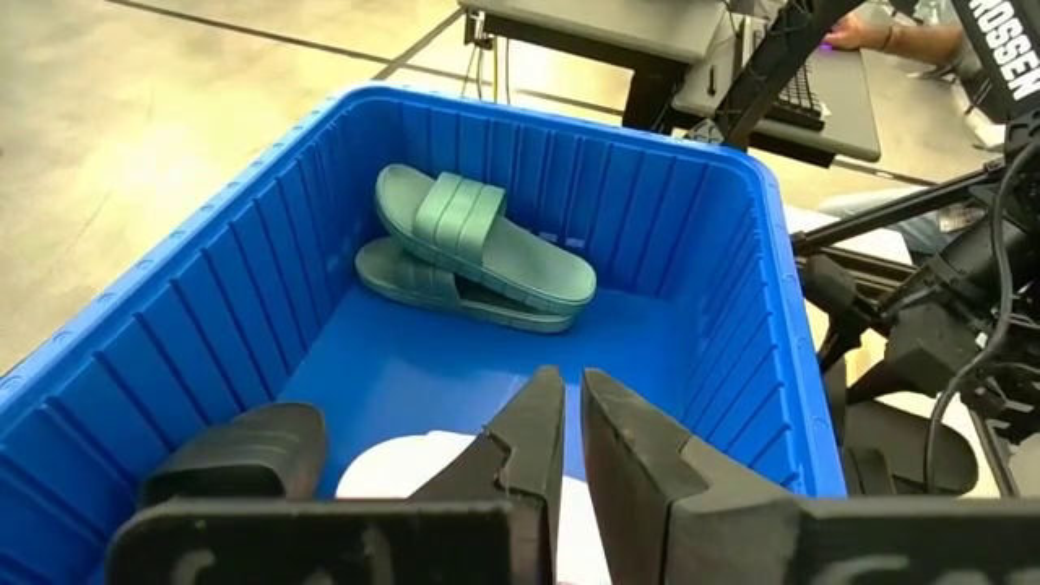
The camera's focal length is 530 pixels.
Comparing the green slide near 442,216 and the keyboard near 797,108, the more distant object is the keyboard.
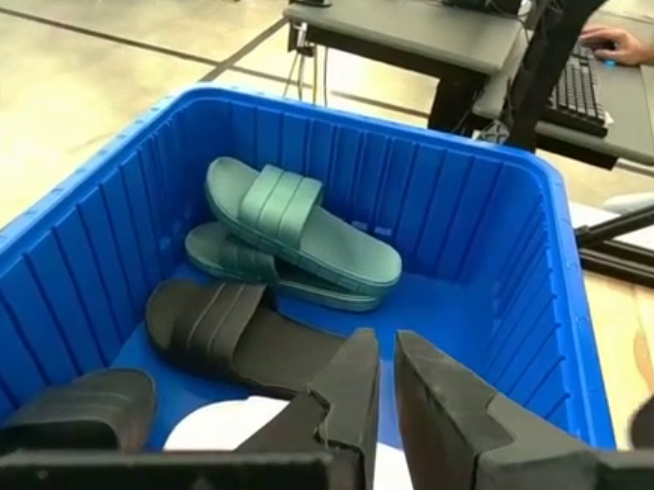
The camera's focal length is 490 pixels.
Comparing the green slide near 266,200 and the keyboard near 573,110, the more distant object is the keyboard.
